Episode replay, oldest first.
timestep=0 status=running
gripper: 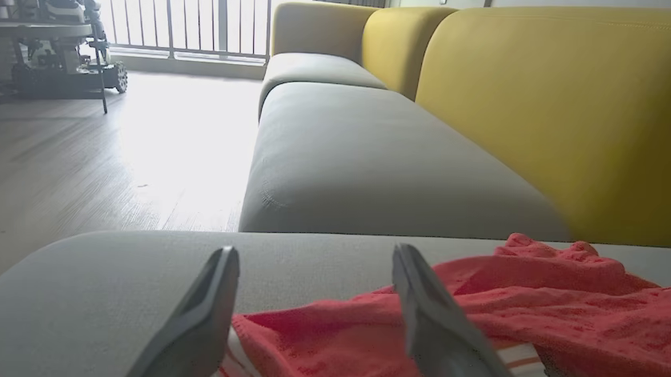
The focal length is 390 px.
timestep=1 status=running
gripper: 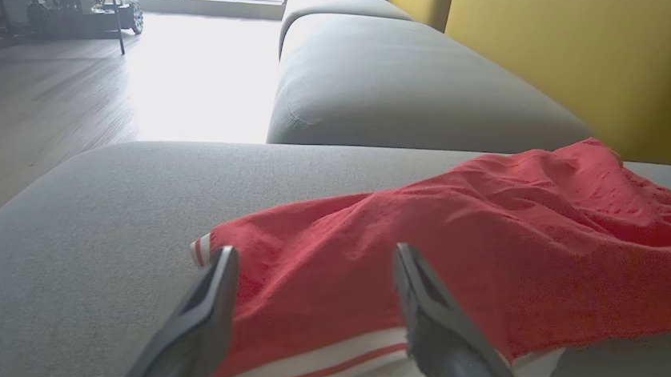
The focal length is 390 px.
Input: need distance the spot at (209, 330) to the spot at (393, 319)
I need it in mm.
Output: 144
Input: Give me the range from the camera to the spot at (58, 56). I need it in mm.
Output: 2066
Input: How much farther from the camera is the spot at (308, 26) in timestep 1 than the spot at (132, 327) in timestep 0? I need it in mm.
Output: 979
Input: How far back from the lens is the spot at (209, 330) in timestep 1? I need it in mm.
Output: 75
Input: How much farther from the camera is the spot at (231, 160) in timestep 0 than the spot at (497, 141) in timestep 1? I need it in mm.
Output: 1113
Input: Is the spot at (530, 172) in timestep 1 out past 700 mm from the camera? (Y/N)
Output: N
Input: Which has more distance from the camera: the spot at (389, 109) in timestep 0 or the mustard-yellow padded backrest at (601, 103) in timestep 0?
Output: spot at (389, 109) in timestep 0
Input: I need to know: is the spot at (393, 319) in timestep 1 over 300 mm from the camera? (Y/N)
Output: N
